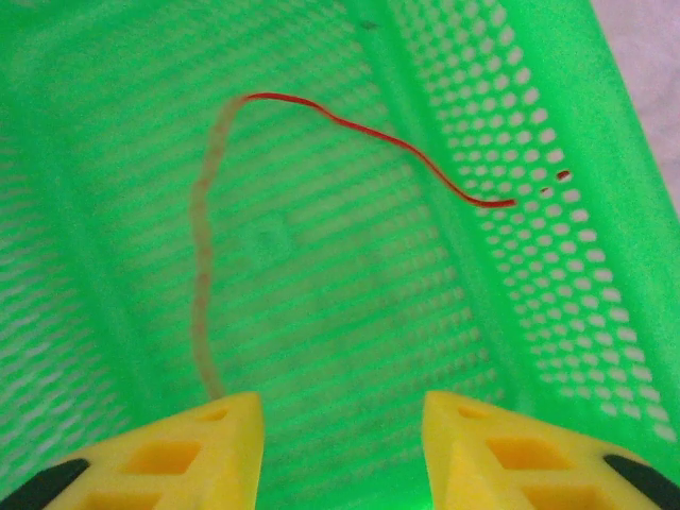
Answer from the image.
**Tell me the distance between the camera and the surface at <256, 272>. Answer in mm. Return JSON.**
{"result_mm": 226}

**the depth at the surface at <562, 60> (mm)? Return JSON.**
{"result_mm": 127}

**camera to the surface at <156, 292> distance pls
Answer in mm. Return JSON.**
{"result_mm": 228}

**Tell me the distance between the camera and the surface at <287, 241>. Answer in mm. Return JSON.**
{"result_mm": 225}

**please estimate depth for the surface at <226, 252>
Answer in mm. Return JSON.**
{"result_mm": 226}

**distance from camera to the surface at <21, 138> (mm)? Return JSON.**
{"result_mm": 218}

**Say whether the surface at <272, 64> is located less than 100 mm from the camera that shot this. Return JSON.**
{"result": false}

